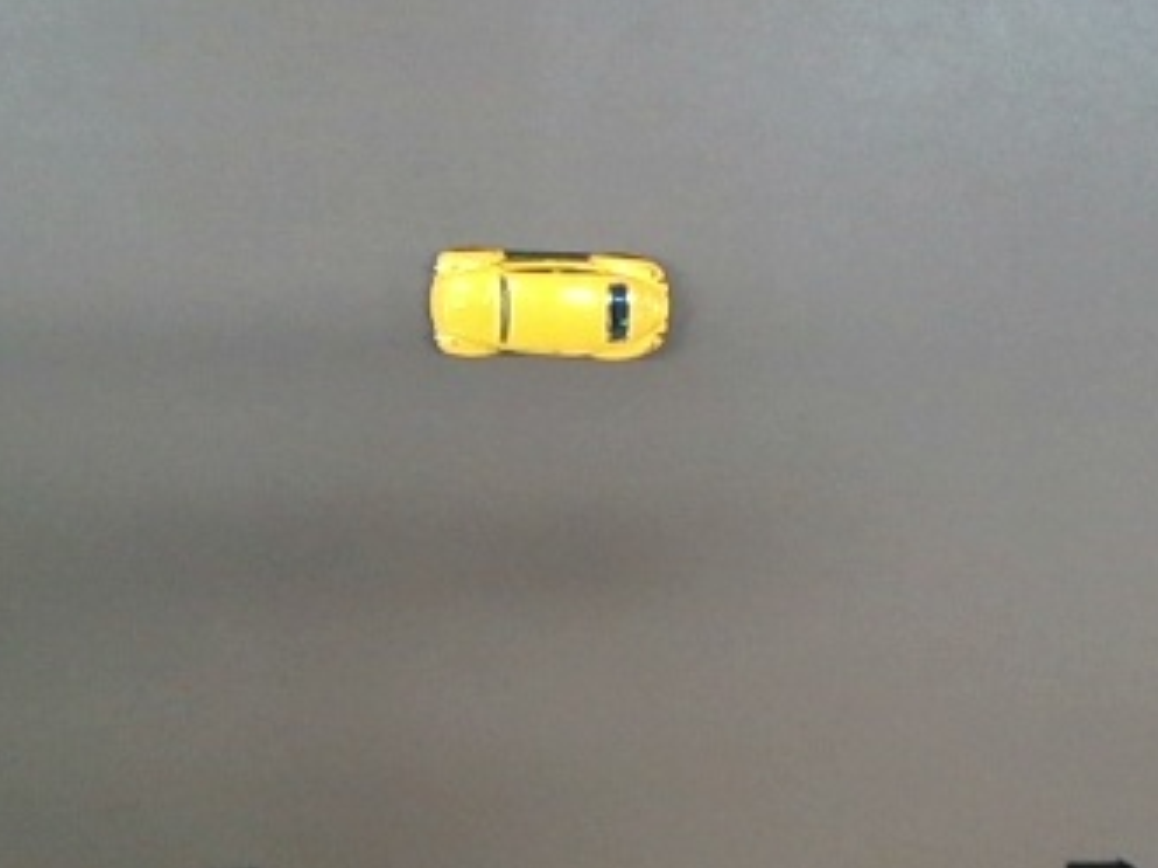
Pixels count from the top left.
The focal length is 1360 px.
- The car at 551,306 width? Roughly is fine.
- 4 centimeters
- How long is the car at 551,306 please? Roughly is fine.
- 10 centimeters
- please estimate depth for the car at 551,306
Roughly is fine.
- 57 centimeters
